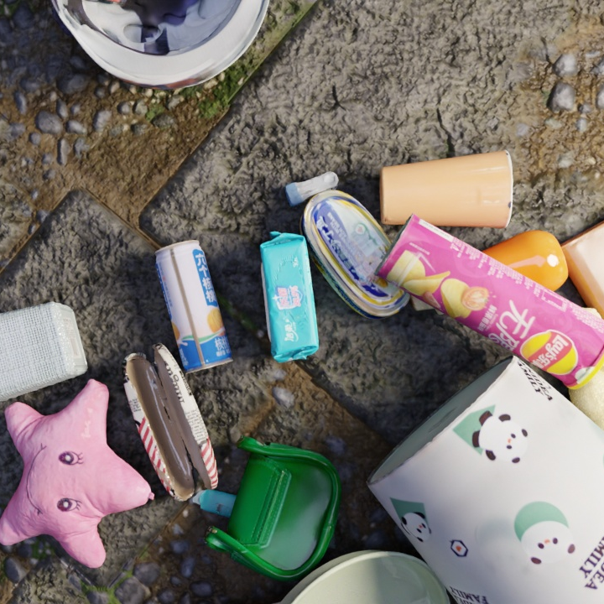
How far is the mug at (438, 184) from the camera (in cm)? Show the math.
Edge pixels: (379, 189), (513, 189)
Actual span ≈ 13.6 cm
Span in pixels = 513 − 379 = 134 px
Focal length ≈ 770 px
Depth = focal length × actual span / span in pixels = 770 × 13.6 / 134 = 78.1 cm
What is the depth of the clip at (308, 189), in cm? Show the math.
Edge pixels: (286, 197), (338, 179)
Actual span ≈ 5.9 cm
Span in pixels = √((338 − 286)² + (197 − 179)²) = 55 px
Depth = focal length × actual span / span in pixels = 770 × 5.9 / 55 = 82.6 cm
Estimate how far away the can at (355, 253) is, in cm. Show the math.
Edge pixels: (316, 194), (394, 314)
Actual span ≈ 14.9 cm
Span in pixels = √((394 − 316)² + (314 − 194)²) = 143 px
Depth = focal length × actual span / span in pixels = 770 × 14.9 / 143 = 80.2 cm
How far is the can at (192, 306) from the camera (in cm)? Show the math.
Edge pixels: (175, 243), (208, 368)
Actual span ≈ 13.8 cm
Span in pixels = √((208 − 175)² + (368 − 243)²) = 129 px
Depth = focal length × actual span / span in pixels = 770 × 13.8 / 129 = 82.4 cm
